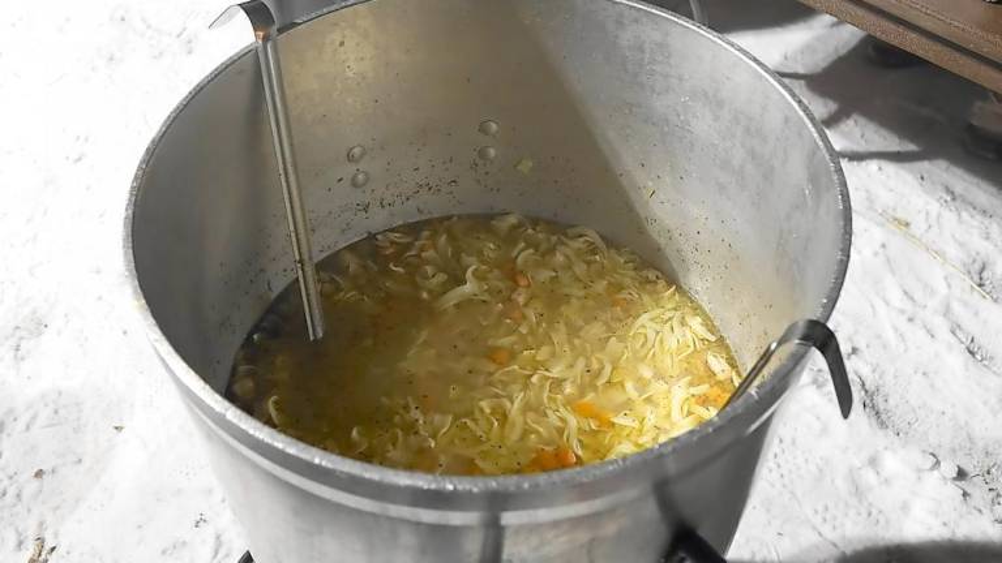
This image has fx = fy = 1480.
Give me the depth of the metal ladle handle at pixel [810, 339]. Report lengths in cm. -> 85.5 cm
